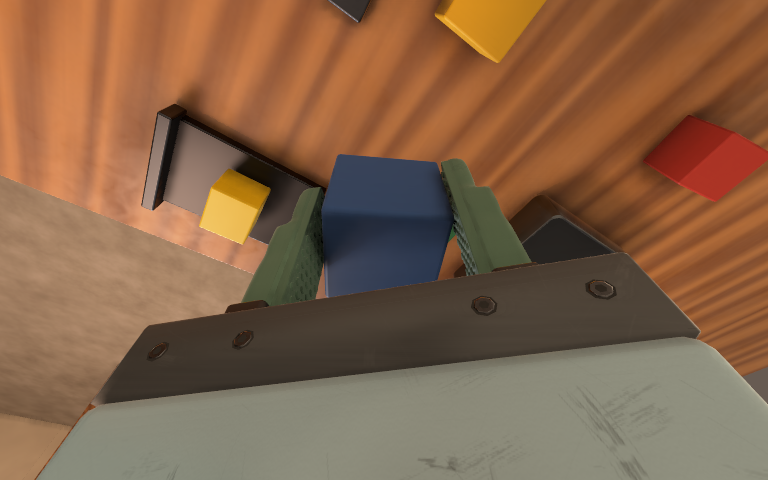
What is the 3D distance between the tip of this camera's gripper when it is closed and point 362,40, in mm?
170

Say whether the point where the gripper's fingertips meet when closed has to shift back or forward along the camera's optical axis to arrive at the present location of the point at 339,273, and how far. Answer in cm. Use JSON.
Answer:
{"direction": "back", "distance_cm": 1.9}

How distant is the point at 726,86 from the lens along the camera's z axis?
271 mm

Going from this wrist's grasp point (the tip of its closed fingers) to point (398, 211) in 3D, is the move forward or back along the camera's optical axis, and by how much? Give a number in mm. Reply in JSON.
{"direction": "back", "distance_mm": 36}

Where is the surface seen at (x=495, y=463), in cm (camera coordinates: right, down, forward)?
(1.4, 2.8, 3.9)

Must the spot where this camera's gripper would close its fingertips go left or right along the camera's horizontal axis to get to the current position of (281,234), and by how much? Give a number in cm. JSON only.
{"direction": "left", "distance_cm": 4.0}

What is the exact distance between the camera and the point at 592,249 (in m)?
0.38

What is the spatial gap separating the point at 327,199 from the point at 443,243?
0.158ft

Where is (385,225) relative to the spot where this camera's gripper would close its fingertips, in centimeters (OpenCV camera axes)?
(0.1, 1.8, -3.4)

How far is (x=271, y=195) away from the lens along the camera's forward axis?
324 mm

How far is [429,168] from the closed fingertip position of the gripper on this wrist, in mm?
24

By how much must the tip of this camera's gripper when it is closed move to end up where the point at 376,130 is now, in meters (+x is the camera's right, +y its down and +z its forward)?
(-0.007, -0.081, 0.143)

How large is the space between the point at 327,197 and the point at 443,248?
0.05 metres

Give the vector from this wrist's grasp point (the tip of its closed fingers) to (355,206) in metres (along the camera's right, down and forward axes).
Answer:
(-0.010, 0.011, -0.036)

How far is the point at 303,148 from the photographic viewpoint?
12.01 inches

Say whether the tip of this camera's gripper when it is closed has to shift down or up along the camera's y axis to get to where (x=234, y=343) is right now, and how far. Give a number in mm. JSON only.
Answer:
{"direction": "down", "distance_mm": 45}

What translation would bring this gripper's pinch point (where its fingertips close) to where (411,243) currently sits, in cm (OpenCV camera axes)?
(1.1, 2.5, -2.9)

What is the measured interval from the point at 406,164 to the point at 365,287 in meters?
0.06

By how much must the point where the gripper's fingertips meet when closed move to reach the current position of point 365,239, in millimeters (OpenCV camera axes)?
(-7, 23, -30)

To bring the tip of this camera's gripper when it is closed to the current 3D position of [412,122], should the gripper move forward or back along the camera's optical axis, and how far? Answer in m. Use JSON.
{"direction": "forward", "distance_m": 0.139}
